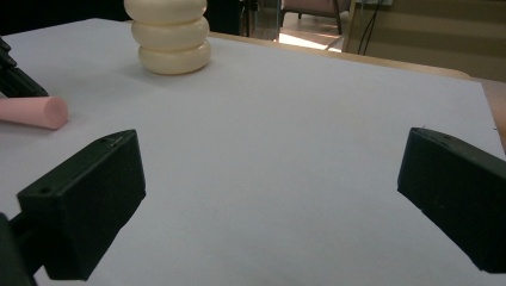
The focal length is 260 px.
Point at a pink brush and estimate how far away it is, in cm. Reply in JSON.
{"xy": [39, 111], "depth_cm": 23.2}
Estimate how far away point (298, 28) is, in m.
3.31
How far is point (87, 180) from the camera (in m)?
0.06
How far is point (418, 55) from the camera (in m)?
1.31
